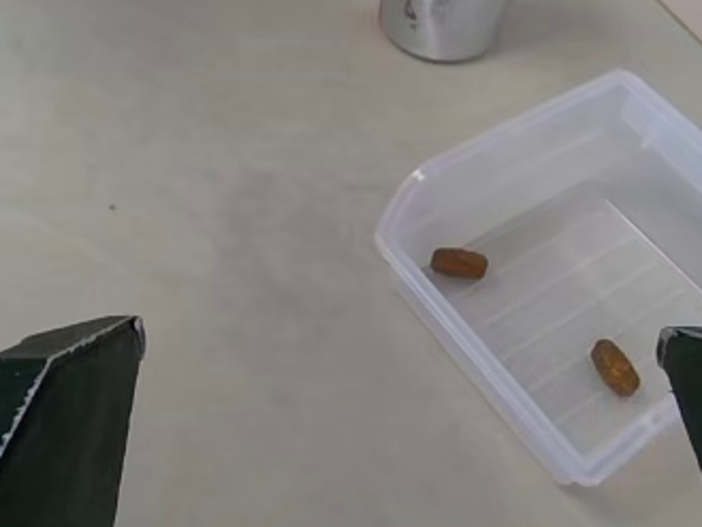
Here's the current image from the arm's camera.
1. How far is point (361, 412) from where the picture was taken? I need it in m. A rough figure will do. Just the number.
0.27
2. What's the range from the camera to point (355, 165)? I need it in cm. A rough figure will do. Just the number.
34
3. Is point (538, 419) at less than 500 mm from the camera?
yes
